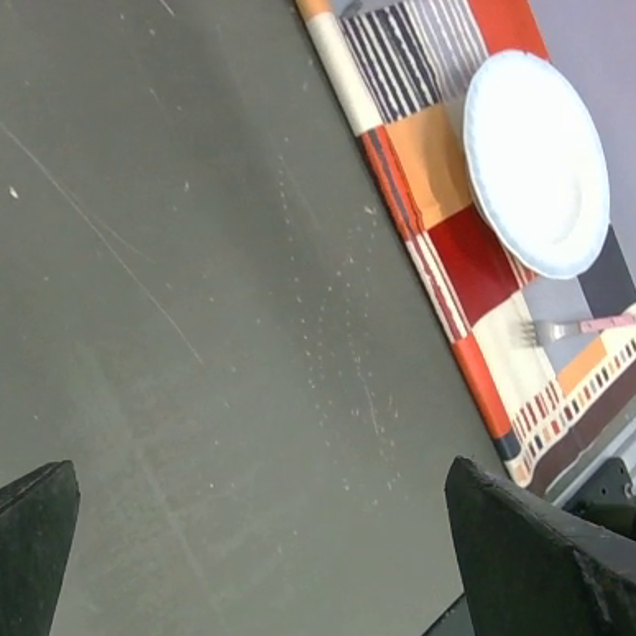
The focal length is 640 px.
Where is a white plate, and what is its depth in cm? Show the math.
Pixel: (530, 135)
Edge pixels: (508, 52), (565, 278)
Apparent size = √((565 − 508)² + (278 − 52)²) = 233 px
True size ≈ 20.7 cm
Depth = focal length × true size / apparent size = 640 × 20.7 / 233 = 56.9 cm
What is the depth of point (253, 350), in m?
0.440
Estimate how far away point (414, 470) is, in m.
0.505
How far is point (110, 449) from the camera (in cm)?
38.0
